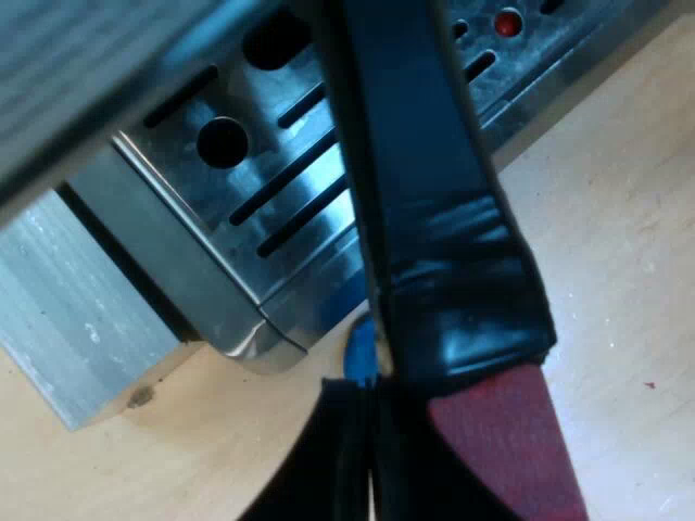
1. Can you tell how much farther the camera is from the metal block at (66, 315) than from the handle at (433, 162)?
roughly 13.1cm
2. Distance of the metal block at (66, 315) relative to the handle at (433, 162)?
roughly 17.7cm
3. i need the depth for the drip tray at (250, 186)
roughly 23.8cm
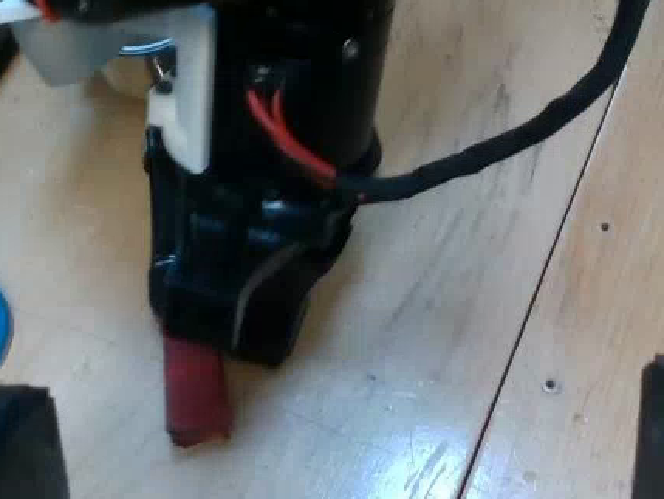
4. Distance of point (376, 296) relative to point (112, 149)?
roughly 13.1cm
5. i need the depth for point (649, 298)
roughly 36.6cm
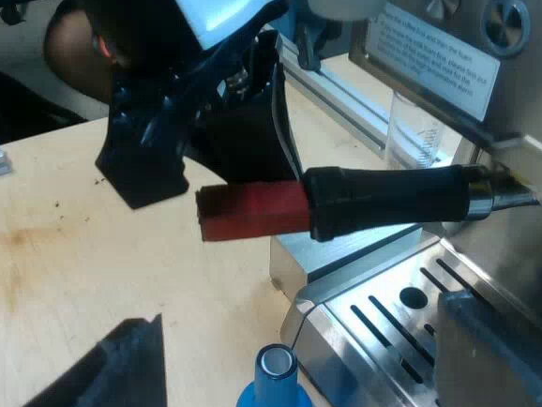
6. Distance of the slotted drip tray at (403, 328) relative to the blue tamper at (273, 399)?
roughly 9.6cm
7. i need the depth for the blue tamper at (273, 399)
roughly 33.7cm
